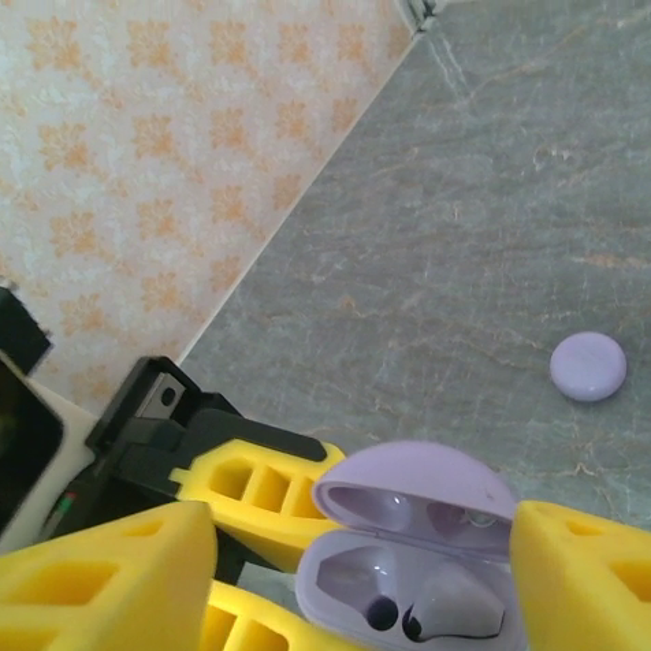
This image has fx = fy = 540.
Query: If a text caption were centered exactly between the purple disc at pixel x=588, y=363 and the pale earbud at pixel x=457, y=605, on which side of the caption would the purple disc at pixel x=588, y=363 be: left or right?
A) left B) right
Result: B
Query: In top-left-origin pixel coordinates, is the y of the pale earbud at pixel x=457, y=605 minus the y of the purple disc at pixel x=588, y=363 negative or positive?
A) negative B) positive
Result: B
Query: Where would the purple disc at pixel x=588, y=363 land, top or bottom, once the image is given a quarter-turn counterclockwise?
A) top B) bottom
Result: A
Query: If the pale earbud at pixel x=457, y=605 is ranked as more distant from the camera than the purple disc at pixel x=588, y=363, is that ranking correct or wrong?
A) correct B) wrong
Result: B
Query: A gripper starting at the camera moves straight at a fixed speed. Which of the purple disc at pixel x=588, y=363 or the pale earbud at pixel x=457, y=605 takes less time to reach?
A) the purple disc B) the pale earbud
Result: B
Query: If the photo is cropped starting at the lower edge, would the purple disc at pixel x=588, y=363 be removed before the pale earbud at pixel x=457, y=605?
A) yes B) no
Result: B
